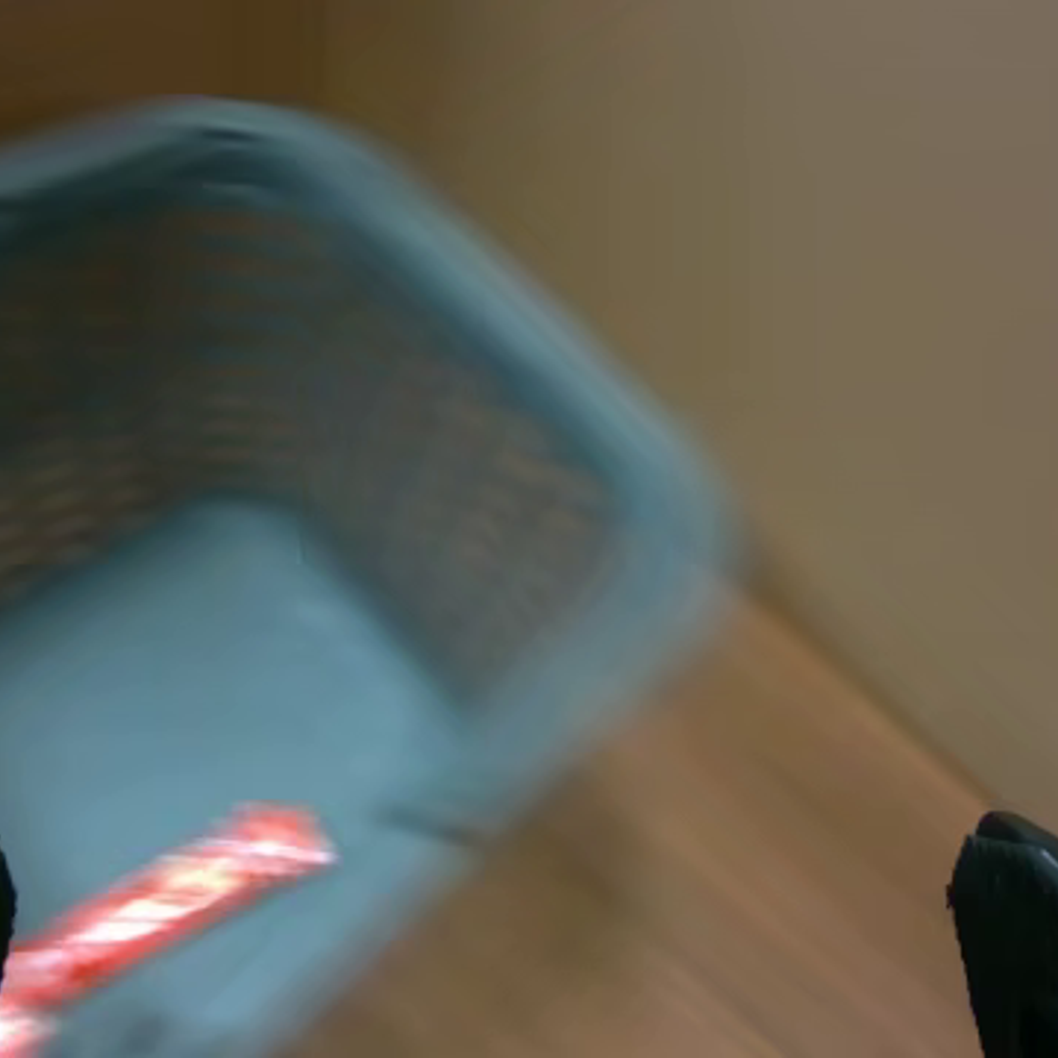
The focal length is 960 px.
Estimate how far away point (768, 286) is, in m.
0.551
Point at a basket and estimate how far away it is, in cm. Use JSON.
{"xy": [121, 504], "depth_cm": 55.9}
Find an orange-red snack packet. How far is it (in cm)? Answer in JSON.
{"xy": [265, 850], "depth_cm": 50.1}
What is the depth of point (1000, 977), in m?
0.088
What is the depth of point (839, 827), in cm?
62.2
